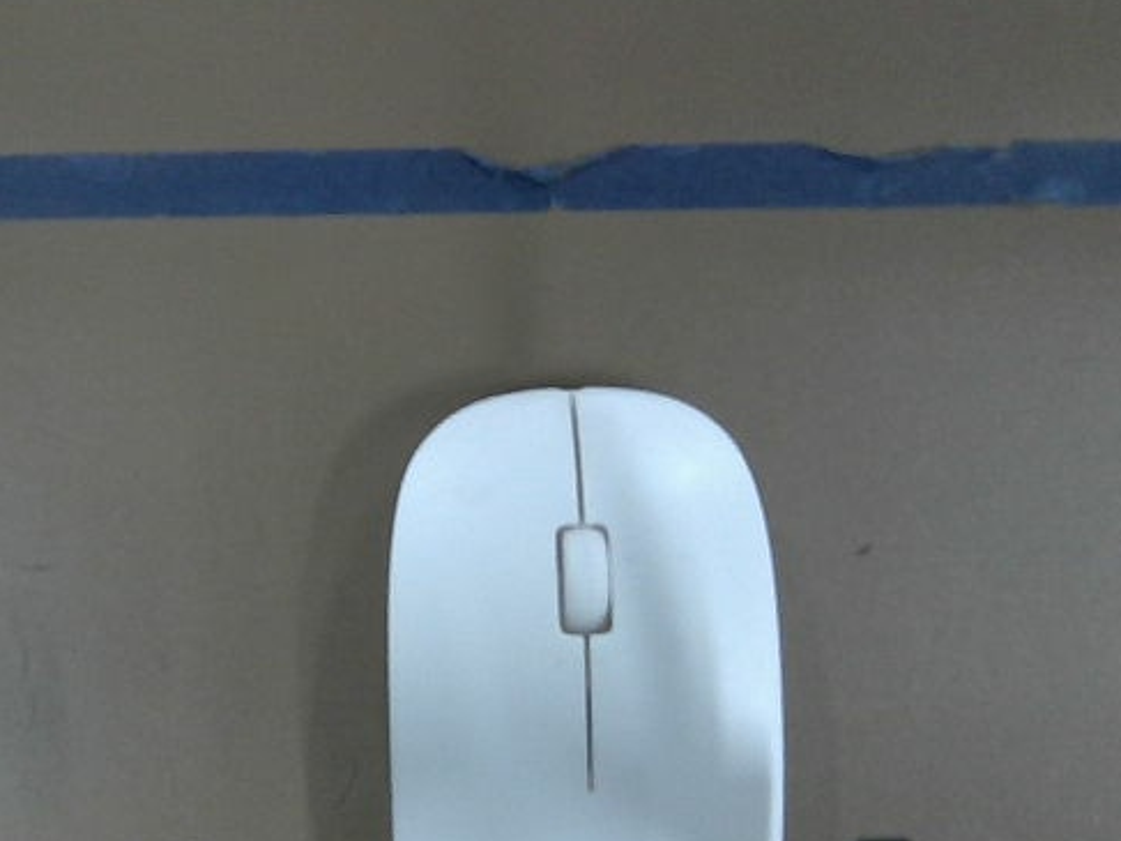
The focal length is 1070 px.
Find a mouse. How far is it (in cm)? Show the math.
Location: (588, 720)
Edge pixels: (390, 711), (781, 711)
Apparent size = 781 - 390 = 391 px
Physical size ~ 5.6 cm
Depth = focal length * physical size / apparent size = 1070 * 5.6 / 391 = 15.3 cm
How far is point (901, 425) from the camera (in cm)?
17.1
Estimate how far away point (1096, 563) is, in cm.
17.4
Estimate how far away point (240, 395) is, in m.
0.17
